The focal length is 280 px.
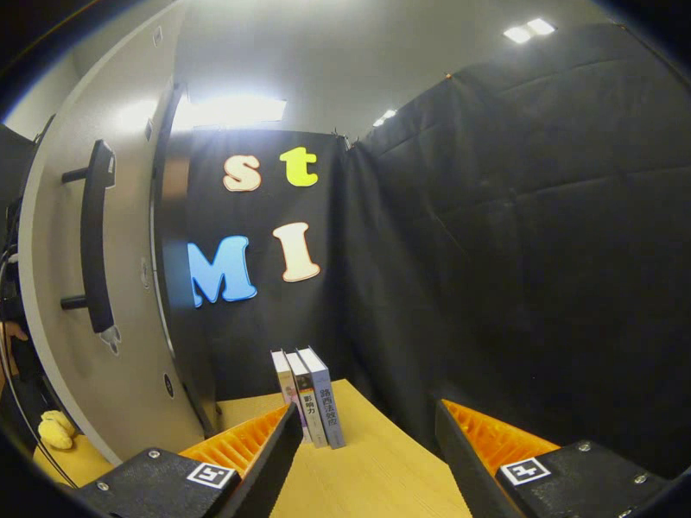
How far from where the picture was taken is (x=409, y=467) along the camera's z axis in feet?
1.304

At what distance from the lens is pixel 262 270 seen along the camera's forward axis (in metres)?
1.061

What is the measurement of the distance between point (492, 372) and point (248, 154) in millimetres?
1378

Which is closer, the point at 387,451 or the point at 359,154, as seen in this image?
the point at 387,451

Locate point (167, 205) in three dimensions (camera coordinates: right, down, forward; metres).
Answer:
(-0.331, -0.119, 0.433)

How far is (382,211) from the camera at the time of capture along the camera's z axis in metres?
1.073

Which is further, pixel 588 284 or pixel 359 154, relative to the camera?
pixel 359 154

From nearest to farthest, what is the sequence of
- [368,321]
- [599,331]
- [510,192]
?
1. [599,331]
2. [510,192]
3. [368,321]

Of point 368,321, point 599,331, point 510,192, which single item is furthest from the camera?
point 368,321

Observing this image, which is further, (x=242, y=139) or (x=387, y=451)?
(x=242, y=139)

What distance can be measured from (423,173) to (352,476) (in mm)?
1013

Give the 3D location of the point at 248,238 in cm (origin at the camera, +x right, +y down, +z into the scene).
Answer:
(-39.4, -9.8, 107.4)

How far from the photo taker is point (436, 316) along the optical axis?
825 millimetres

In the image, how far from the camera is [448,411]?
0.382 feet

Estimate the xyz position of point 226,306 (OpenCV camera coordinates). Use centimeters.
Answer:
(-45.9, 19.9, 97.9)

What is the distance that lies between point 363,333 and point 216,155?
1.110 metres

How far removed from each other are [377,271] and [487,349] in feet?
1.762

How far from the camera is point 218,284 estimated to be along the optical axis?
986mm

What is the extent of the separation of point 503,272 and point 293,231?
82.7cm

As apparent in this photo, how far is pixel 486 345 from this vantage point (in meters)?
0.665

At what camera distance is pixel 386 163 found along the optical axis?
107.6 cm

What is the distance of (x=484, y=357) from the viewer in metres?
0.663

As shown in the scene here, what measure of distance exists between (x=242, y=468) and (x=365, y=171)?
4.092ft
